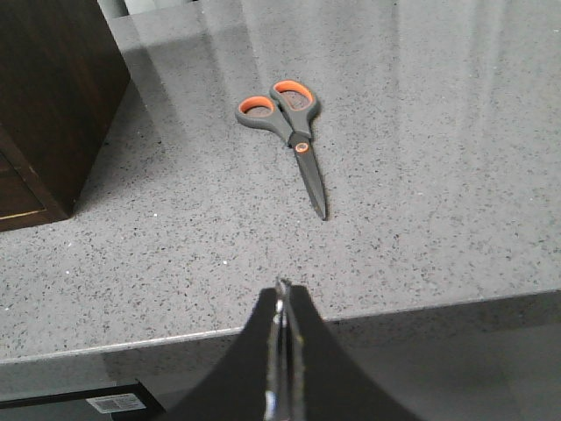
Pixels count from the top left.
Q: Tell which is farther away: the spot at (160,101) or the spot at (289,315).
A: the spot at (160,101)
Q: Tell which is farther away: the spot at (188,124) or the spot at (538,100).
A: the spot at (188,124)
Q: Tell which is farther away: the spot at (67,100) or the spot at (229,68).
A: the spot at (229,68)
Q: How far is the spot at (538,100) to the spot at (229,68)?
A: 13.0 inches
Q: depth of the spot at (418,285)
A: 10.0 inches
